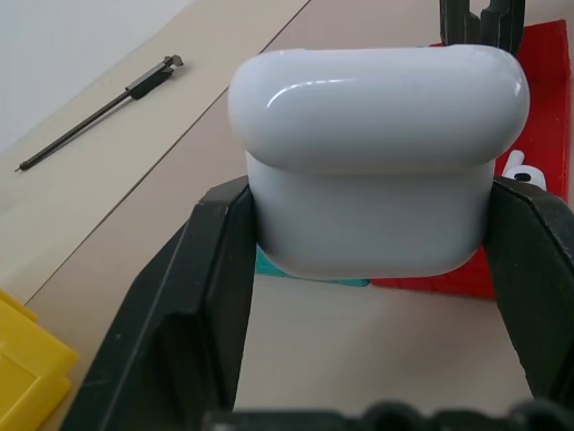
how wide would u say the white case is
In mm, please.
47
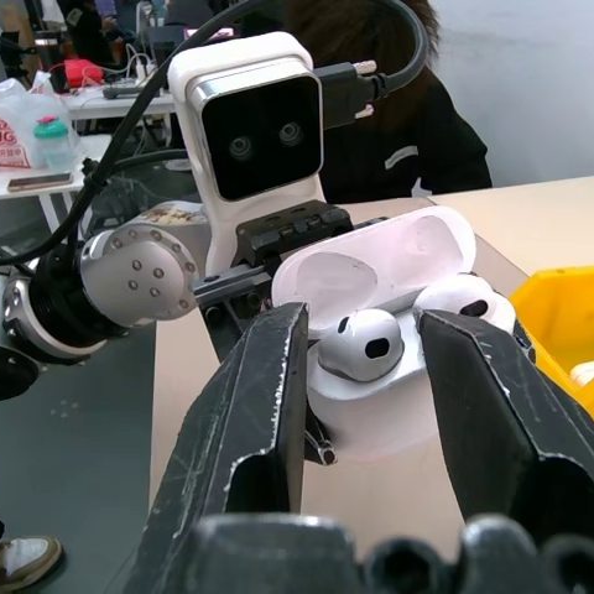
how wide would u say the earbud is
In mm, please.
18
